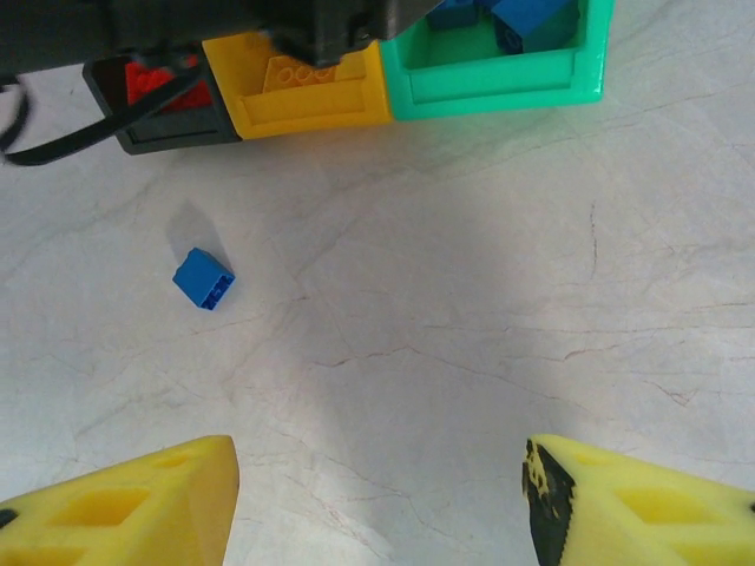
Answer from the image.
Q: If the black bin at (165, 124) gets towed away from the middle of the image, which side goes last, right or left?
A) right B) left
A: A) right
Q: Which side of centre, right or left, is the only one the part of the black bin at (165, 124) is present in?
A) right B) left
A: B) left
